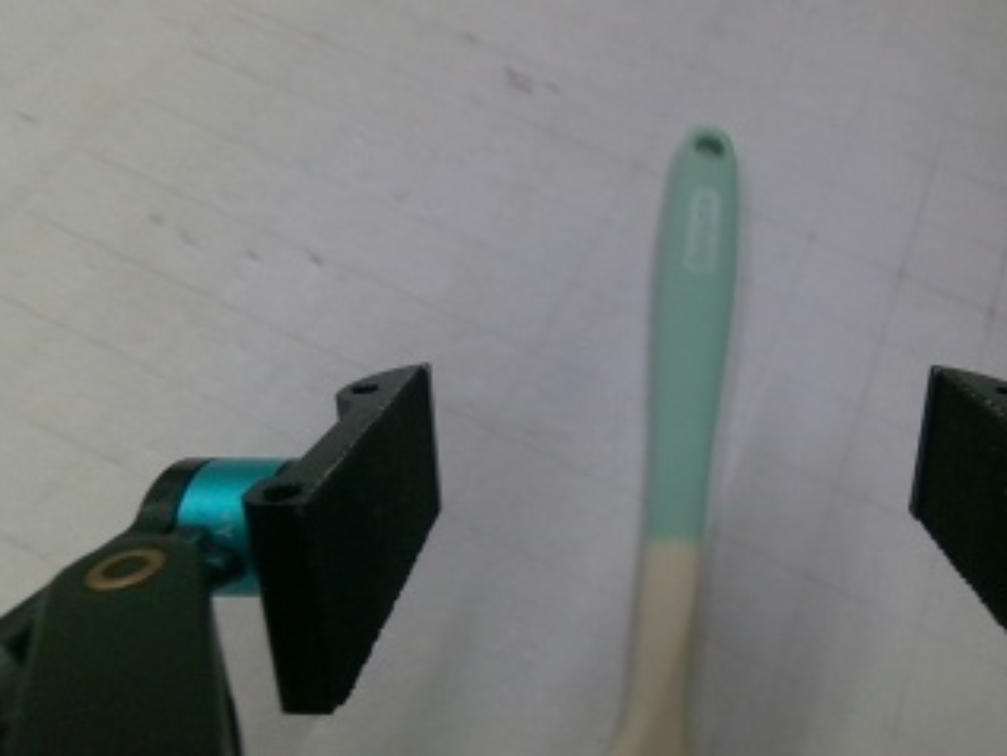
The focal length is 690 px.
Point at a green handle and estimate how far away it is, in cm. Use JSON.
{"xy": [697, 239], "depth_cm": 17.1}
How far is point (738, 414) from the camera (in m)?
0.153
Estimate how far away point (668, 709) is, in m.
0.127
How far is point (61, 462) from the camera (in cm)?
13.8
